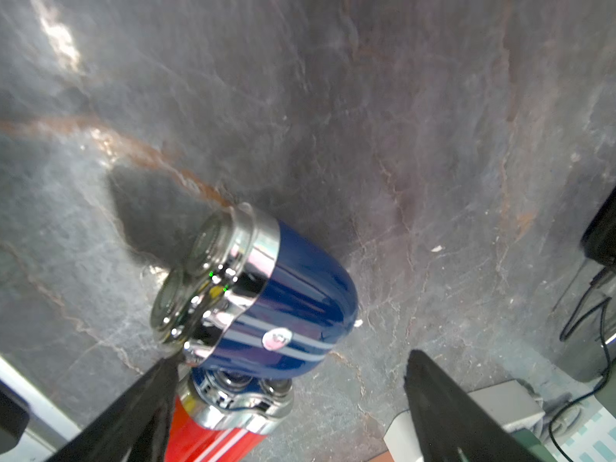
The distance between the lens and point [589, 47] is 11.2cm.
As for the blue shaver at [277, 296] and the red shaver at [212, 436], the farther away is the red shaver.
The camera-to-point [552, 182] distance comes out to 14.8cm.
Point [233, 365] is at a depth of 8.2cm.
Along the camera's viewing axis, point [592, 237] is 18.1cm out.
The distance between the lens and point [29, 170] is 6.7cm.
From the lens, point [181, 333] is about 7.1cm away.
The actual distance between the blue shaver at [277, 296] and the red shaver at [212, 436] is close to 7.0cm.
